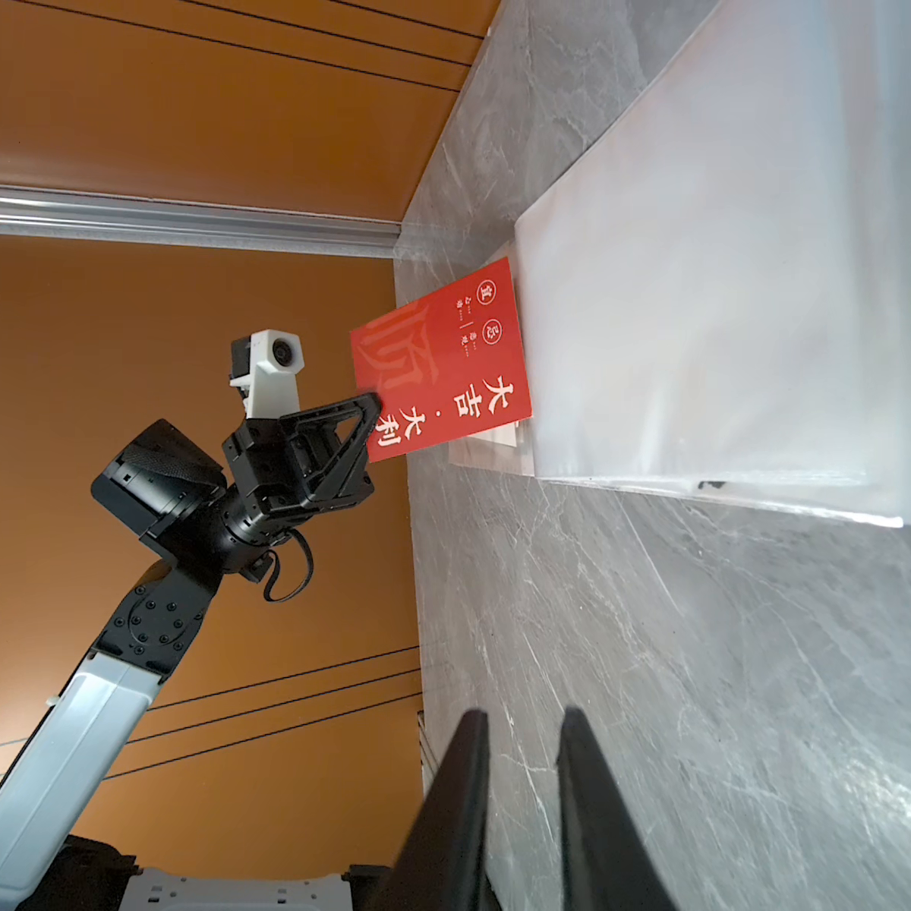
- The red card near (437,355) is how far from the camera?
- 33.8 cm from the camera.
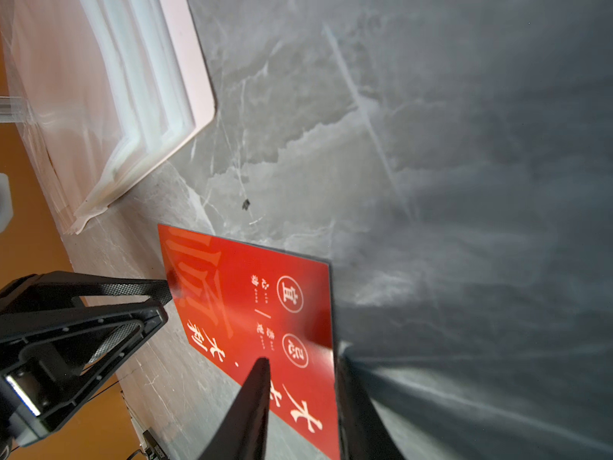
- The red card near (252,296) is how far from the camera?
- 12.4 cm from the camera.
